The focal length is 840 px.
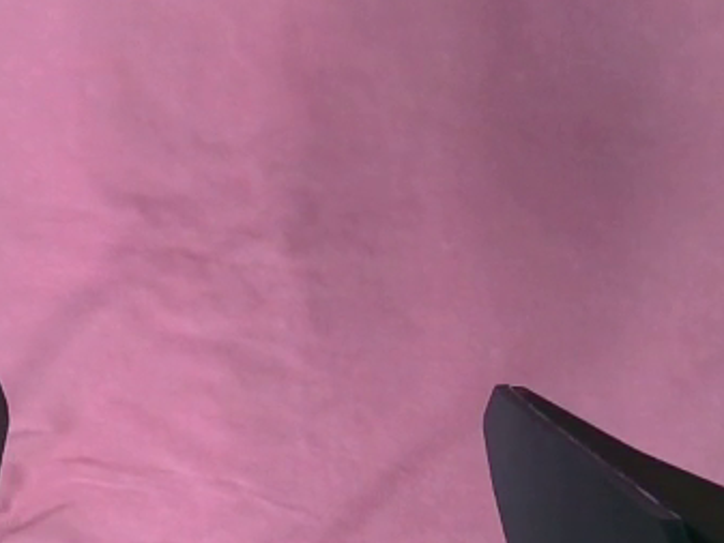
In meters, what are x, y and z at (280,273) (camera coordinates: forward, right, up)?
(0.250, -0.025, -0.001)

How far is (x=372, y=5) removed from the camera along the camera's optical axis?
0.222 meters

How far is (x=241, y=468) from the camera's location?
273mm

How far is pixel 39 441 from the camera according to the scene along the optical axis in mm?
303

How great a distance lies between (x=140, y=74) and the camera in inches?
9.82

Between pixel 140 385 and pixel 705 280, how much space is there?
0.572 feet

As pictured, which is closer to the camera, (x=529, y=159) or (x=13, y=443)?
(x=529, y=159)

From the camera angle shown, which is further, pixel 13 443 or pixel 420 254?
pixel 13 443

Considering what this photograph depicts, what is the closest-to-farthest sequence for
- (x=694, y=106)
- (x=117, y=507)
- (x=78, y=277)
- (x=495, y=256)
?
1. (x=694, y=106)
2. (x=495, y=256)
3. (x=78, y=277)
4. (x=117, y=507)

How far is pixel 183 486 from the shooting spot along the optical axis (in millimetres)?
284

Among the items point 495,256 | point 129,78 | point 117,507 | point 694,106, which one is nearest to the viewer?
point 694,106

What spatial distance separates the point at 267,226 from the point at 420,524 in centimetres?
10.1

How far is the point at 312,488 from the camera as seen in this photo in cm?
26.5

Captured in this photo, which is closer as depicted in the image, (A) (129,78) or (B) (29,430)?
(A) (129,78)

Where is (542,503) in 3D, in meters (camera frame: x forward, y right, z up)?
(0.125, 0.026, -0.034)

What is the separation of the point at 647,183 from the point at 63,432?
213 mm

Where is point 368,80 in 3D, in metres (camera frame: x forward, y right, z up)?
(0.227, 0.001, 0.051)

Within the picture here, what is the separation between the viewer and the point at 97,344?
281 mm

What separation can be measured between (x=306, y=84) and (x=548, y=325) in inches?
3.61

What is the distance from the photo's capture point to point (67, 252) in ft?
0.904

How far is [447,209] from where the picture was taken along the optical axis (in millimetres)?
229

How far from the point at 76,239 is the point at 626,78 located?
0.569 feet

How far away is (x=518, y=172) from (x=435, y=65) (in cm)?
3.5
